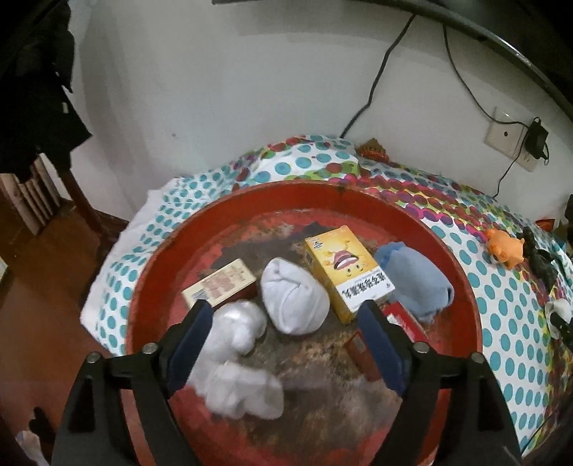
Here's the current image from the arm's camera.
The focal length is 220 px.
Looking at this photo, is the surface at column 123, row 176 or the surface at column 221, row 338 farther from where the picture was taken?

the surface at column 123, row 176

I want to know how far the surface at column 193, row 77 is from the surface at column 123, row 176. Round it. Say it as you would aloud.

fifty-six centimetres

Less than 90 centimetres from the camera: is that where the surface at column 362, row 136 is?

yes

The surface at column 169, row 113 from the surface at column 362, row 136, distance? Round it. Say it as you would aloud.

forty-seven centimetres

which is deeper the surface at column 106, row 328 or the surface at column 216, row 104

the surface at column 216, row 104

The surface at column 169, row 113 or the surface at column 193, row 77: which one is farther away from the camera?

the surface at column 169, row 113

